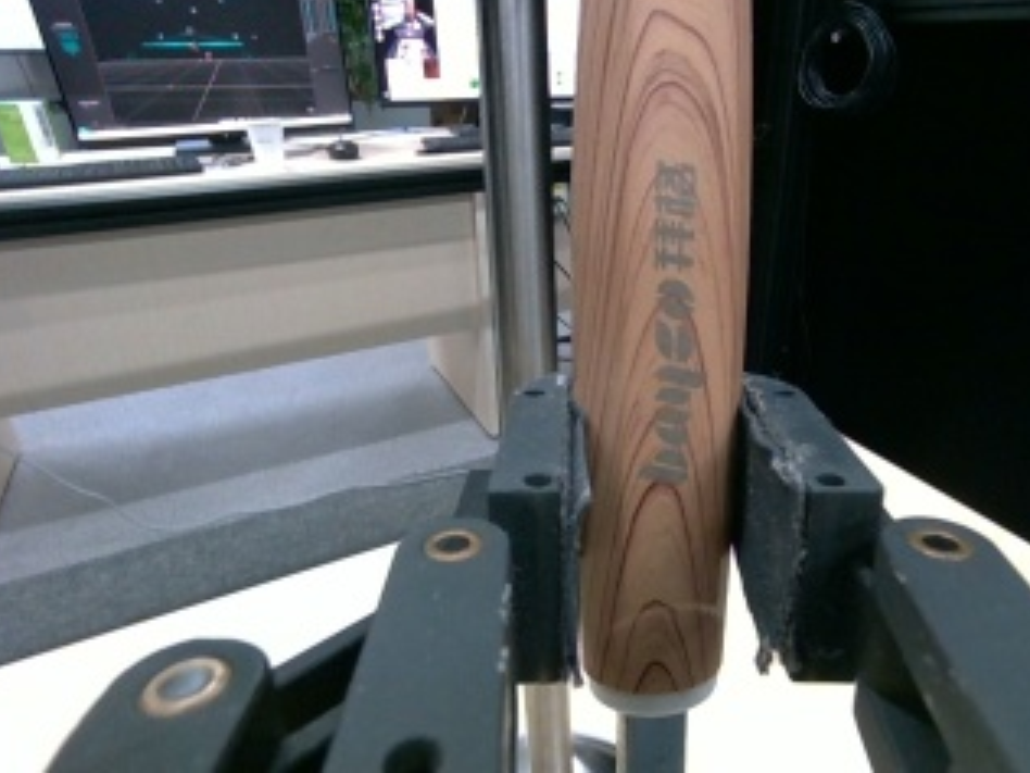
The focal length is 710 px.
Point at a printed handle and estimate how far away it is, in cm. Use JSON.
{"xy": [663, 318], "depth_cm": 9.1}
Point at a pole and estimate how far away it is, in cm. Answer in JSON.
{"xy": [516, 187], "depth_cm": 18.9}
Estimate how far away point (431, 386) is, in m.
2.36
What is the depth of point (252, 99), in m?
1.75
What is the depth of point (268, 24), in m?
1.70
